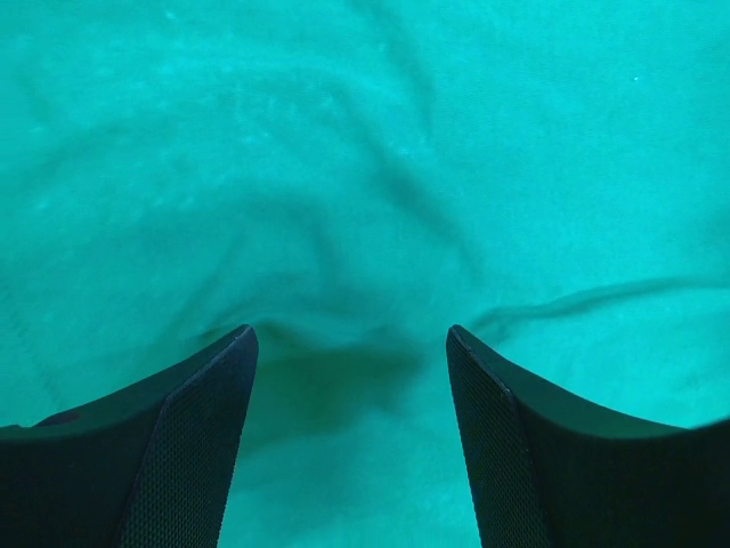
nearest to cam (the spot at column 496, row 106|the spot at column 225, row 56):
The spot at column 225, row 56.
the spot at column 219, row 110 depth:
14.9 cm.
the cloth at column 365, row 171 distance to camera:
16.3 cm.
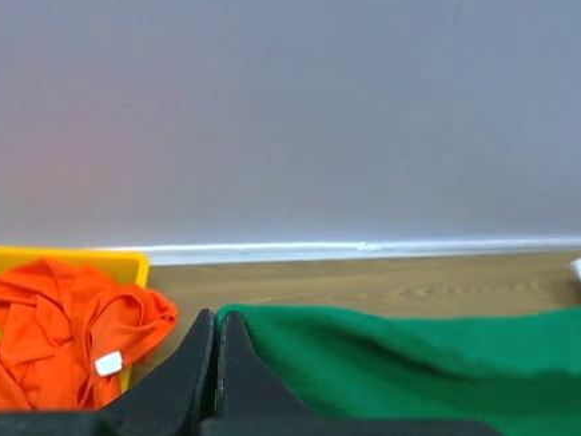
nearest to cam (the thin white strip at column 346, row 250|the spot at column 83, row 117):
The spot at column 83, row 117.
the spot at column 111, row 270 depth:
62.2 cm.
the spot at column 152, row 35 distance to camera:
50.9 cm.
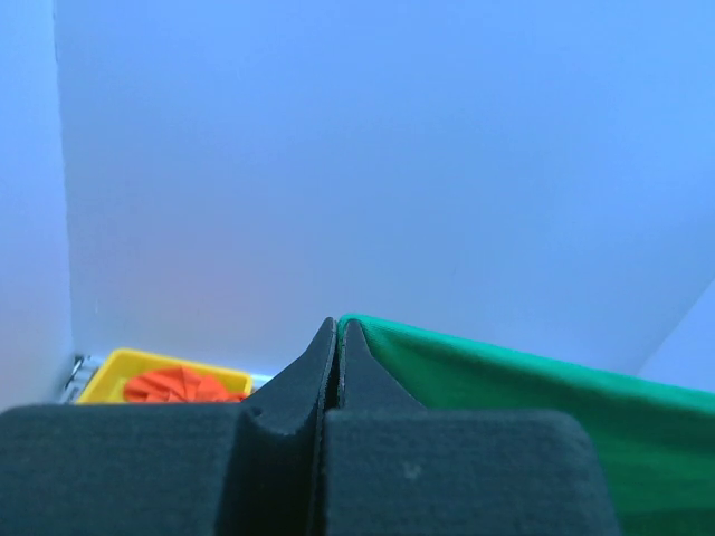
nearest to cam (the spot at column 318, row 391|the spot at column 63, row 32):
The spot at column 318, row 391.
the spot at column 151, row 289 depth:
77.0 cm.
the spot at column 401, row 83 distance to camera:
63.7 cm.
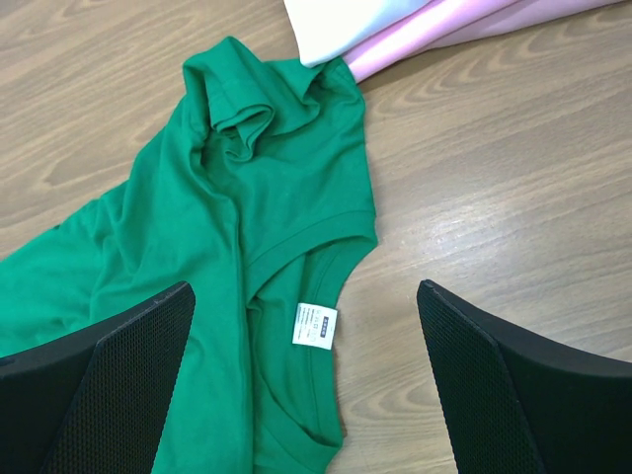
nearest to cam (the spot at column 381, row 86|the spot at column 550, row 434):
The spot at column 550, row 434.
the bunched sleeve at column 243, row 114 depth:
28.4 cm.
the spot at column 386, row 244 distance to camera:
29.3 cm.
